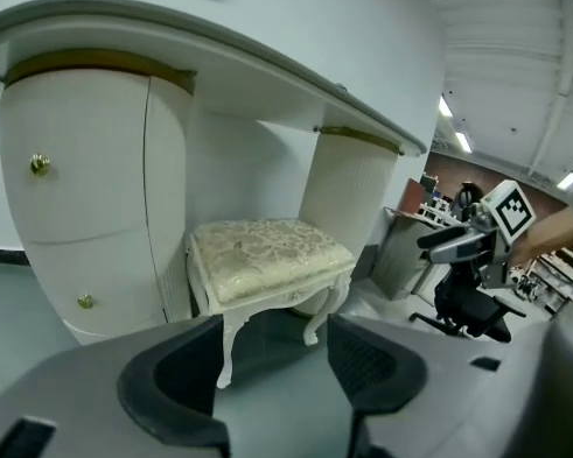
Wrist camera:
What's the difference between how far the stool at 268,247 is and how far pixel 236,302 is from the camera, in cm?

around 10.7 centimetres

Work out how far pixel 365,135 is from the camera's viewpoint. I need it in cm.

around 44.5 centimetres

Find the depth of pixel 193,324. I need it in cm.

around 7.8 centimetres

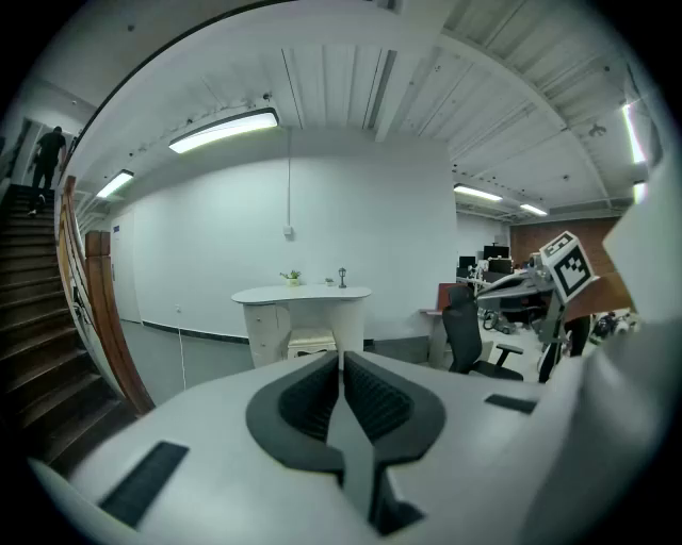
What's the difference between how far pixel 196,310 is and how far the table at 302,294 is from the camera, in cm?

around 41.2 centimetres

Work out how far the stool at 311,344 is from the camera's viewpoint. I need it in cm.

around 121.8 centimetres

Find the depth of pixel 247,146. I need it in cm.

around 156.1 centimetres

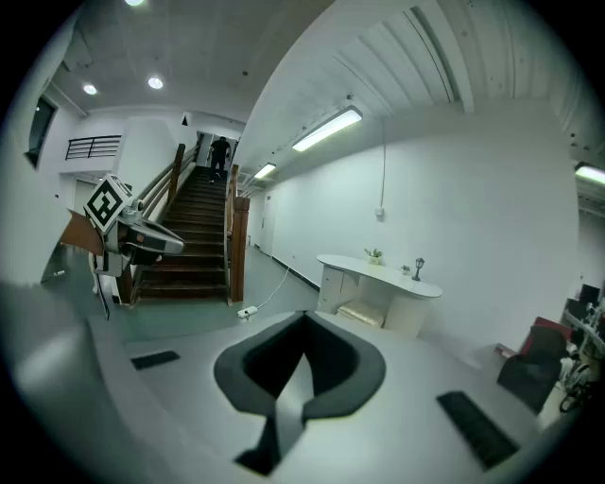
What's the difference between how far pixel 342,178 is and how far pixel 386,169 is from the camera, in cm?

around 57.8 centimetres

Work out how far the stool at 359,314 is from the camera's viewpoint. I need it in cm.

around 109.2 centimetres

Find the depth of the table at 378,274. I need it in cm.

around 113.5 centimetres

